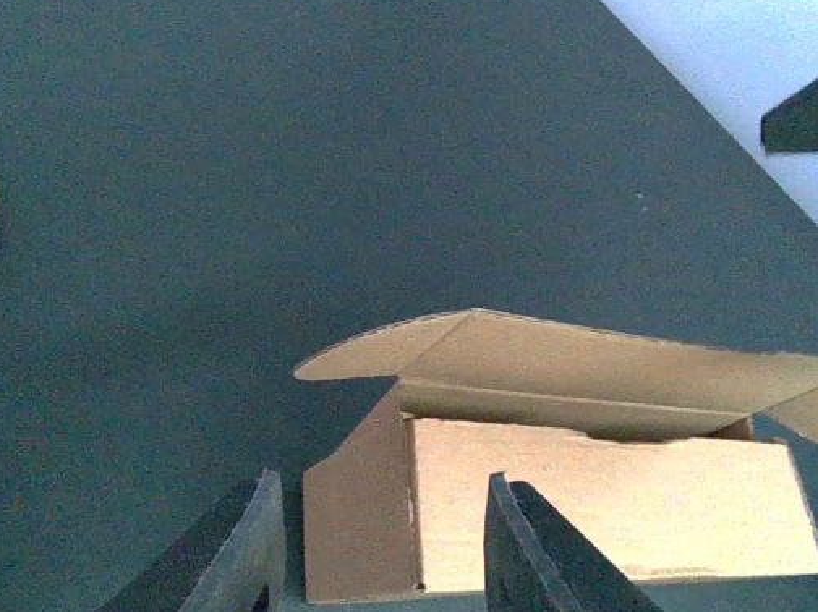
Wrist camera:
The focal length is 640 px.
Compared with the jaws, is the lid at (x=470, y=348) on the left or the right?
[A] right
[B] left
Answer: A
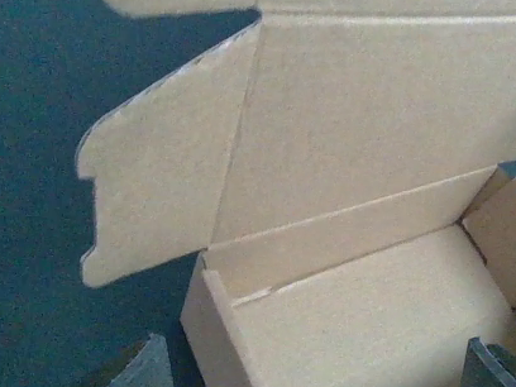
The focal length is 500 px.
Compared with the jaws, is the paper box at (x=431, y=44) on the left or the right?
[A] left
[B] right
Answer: B
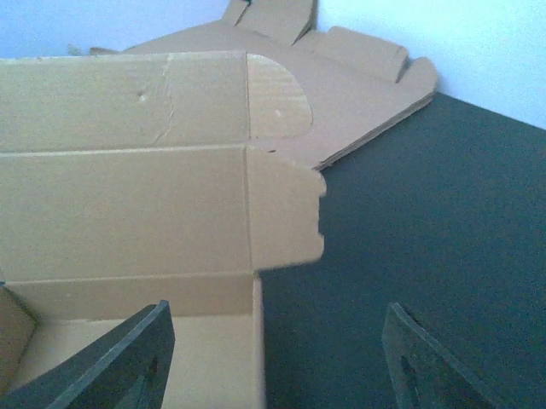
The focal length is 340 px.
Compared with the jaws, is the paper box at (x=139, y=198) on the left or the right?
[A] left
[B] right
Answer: A
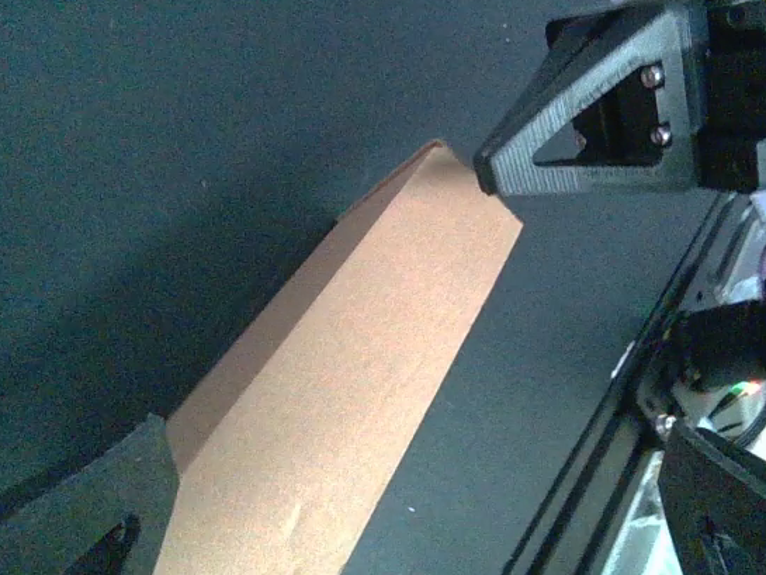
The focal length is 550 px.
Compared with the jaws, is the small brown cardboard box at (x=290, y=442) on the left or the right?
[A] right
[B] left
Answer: B
